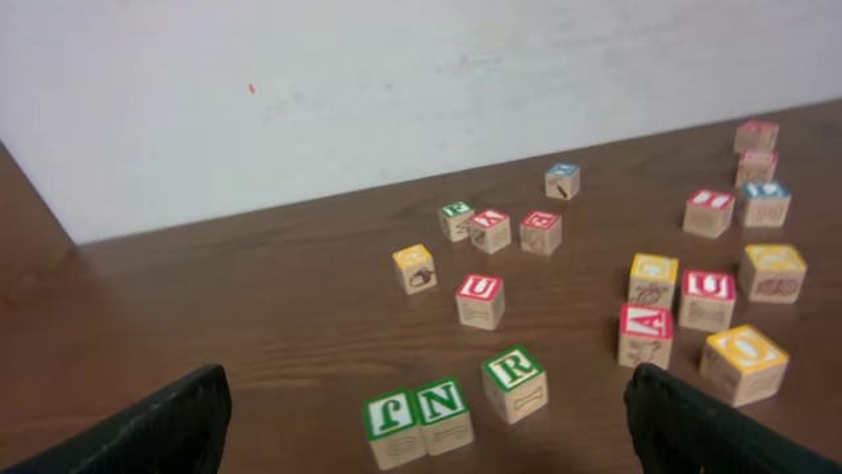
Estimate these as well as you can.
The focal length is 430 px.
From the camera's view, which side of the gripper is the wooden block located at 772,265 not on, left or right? left
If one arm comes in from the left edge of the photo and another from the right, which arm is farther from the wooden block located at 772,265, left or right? left
